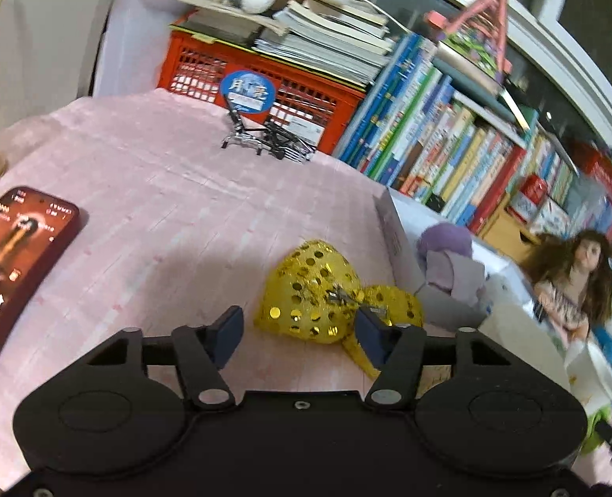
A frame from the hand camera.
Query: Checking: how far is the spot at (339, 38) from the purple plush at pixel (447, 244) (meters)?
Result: 0.368 meters or so.
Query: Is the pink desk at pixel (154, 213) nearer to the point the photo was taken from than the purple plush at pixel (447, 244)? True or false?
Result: true
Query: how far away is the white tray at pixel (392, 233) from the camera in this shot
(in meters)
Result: Maybe 0.332 meters.
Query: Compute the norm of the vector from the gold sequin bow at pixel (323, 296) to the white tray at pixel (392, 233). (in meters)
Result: 0.186 meters or so.
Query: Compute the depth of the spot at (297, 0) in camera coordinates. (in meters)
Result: The spot at (297, 0) sits about 0.372 meters away.
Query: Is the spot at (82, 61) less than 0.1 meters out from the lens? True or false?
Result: false
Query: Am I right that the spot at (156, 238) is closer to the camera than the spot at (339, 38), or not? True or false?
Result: true
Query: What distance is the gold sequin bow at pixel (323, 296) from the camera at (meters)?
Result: Estimated at 0.176 meters.
